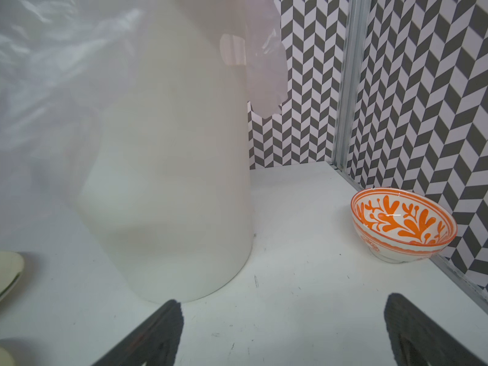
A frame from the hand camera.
What is the Euclidean distance from the gripper fingertips to the orange-patterned bowl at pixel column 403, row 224? I need it in centimetres. Round it. Use a full sentence.

Measured at the fingertips, my distance to the orange-patterned bowl is 28 cm.

